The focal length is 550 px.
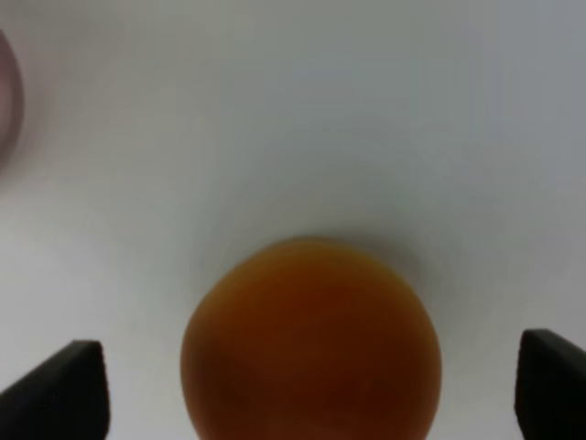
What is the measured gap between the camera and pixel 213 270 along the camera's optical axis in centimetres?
16.6

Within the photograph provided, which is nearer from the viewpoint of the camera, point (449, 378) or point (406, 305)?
point (406, 305)

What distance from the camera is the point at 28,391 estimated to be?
0.094 meters

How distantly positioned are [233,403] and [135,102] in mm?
88

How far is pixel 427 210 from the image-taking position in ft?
0.549

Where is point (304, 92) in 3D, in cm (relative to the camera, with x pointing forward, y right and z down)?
(16.2, 0.4, -3.9)

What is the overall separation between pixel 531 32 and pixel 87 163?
135mm

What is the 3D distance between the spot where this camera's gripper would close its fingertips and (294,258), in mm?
35

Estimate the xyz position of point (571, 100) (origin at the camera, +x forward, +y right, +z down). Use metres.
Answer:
(0.166, 0.083, -0.037)

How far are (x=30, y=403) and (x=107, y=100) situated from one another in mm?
95

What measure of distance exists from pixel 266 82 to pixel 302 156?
0.077 ft

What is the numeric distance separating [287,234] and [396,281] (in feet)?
0.115

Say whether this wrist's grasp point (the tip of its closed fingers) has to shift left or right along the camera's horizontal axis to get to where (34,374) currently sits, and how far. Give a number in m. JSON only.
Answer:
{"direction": "left", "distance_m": 0.051}

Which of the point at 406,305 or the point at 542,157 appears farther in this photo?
the point at 542,157

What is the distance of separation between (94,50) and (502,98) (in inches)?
4.68

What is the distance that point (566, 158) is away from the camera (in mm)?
168

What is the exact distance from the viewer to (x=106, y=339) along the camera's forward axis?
16.7 centimetres

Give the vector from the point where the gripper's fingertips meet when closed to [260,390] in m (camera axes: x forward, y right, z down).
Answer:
(0.008, -0.012, 0.008)

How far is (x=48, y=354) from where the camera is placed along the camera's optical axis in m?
0.167

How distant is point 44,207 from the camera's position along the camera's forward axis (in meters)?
0.162

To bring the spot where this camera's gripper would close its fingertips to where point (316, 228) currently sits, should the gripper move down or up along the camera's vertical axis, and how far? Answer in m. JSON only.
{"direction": "up", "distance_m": 0.029}

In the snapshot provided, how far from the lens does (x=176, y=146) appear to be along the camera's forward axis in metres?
0.162

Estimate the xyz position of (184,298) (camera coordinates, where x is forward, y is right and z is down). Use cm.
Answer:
(16.7, -3.2, 2.2)

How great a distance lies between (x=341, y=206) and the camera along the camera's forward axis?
6.54 inches
